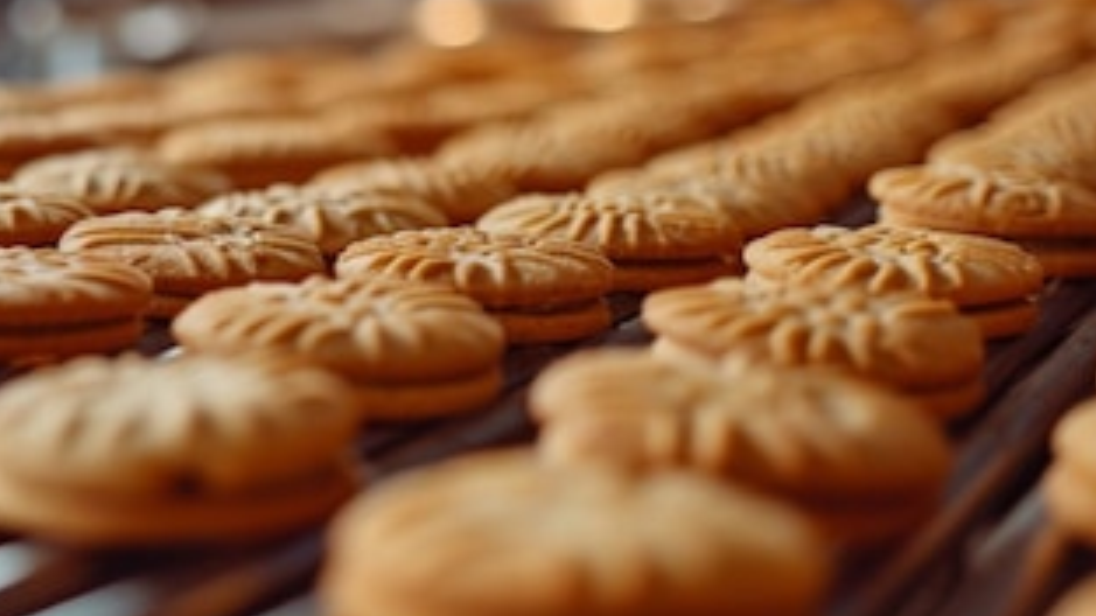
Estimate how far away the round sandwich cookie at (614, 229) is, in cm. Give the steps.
Edges: (477, 227), (742, 229)
Real size: about 5.2 cm
Size in the image = sqrt((742 - 477)^2 + (229 - 227)^2) = 265 px
Focal length: about 3470 px
Depth = focal length * real size / size in the image = 3470 * 5.2 / 265 = 68.1 cm
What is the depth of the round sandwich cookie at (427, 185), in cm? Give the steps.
Edges: (307, 184), (516, 193)
Real size: about 4.6 cm
Size in the image = sqrt((516 - 307)^2 + (193 - 184)^2) = 209 px
Depth = focal length * real size / size in the image = 3470 * 4.6 / 209 = 76.4 cm
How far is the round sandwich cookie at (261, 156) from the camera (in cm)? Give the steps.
Edges: (156, 152), (396, 152)
Real size: about 5.7 cm
Size in the image = 396 - 156 = 240 px
Depth = focal length * real size / size in the image = 3470 * 5.7 / 240 = 82.4 cm
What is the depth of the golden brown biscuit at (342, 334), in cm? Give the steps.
Edges: (174, 338), (508, 338)
Real size: about 5.5 cm
Size in the image = 508 - 174 = 334 px
Depth = focal length * real size / size in the image = 3470 * 5.5 / 334 = 57.1 cm
